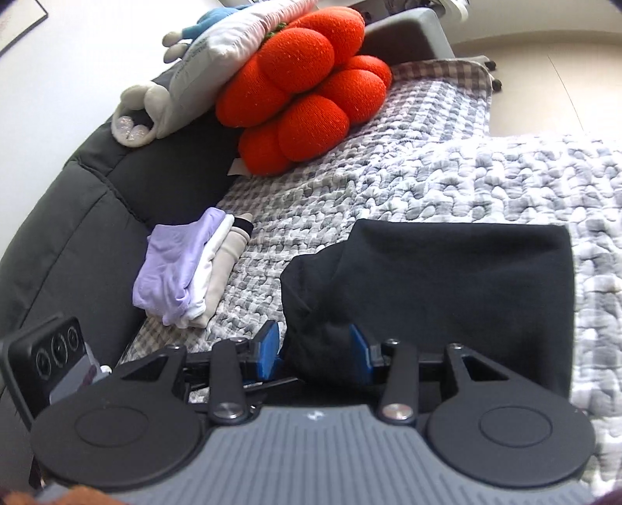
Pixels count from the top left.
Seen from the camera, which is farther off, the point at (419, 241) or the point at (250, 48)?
The point at (250, 48).
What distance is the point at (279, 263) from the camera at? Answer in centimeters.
36.5 centimetres.
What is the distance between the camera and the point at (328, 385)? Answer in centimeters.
17.4 centimetres.
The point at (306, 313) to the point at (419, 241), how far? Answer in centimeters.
9.5 centimetres.
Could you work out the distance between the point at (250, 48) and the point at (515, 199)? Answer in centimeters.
46.9 centimetres.
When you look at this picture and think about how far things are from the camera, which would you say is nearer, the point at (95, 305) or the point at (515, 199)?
The point at (515, 199).
